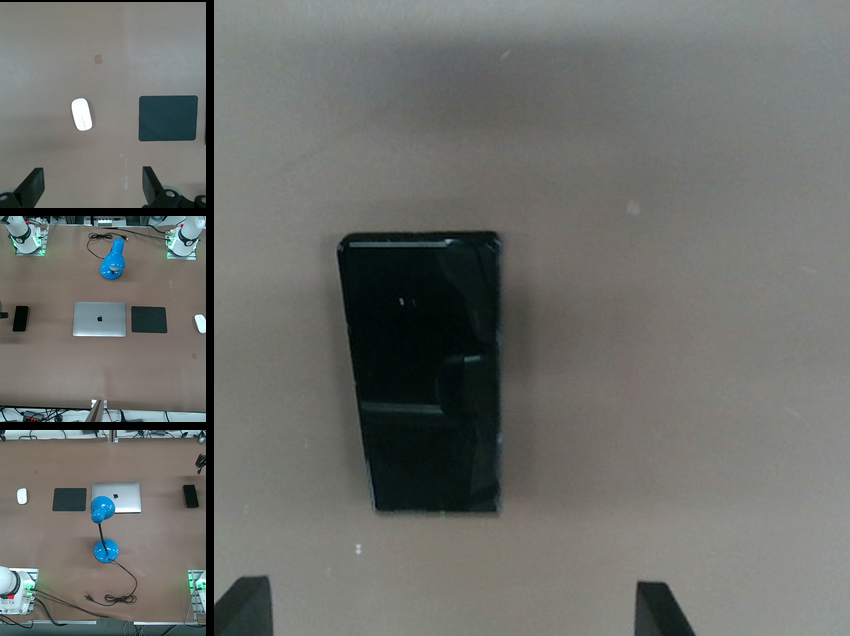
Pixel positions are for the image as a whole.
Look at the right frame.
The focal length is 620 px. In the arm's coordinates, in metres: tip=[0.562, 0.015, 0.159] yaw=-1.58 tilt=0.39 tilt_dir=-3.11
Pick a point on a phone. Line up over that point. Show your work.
Phone: pixel (422, 373)
Going straight down, the gripper lands at: (467, 347)
Offset right in the image ~ -0.023 m
Offset up in the image ~ -0.015 m
Image right, in the arm's axes = (cos(yaw), sin(yaw)) = (cos(-1.58), sin(-1.58)) = (-0.009, -1.000)
Image up, in the arm's axes = (-sin(yaw), cos(yaw)) = (1.000, -0.009)
Move = offset right * image right + offset up * image up = -0.023 * (-0.009, -1.000) + (-0.015) * (1.000, -0.009) = (-0.015, 0.023) m
New position = tip + move = (0.562, 0.015) + (-0.015, 0.023) = (0.547, 0.038) m
Distance to move = sqrt((-0.015)**2 + 0.023**2) = 0.027 m
Already lined up (within 0.02 m)? 0.027 >= 0.02, so no
